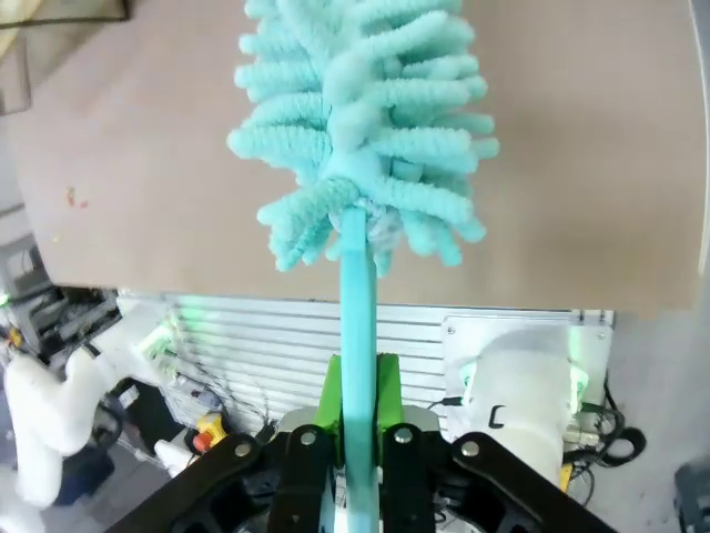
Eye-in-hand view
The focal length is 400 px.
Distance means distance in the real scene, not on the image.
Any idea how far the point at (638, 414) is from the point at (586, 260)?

130.0 cm

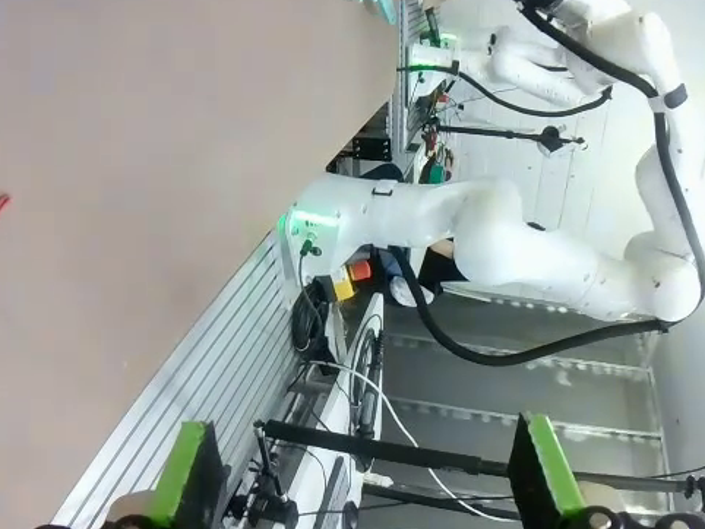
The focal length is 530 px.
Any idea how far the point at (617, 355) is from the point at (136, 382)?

409.6 cm

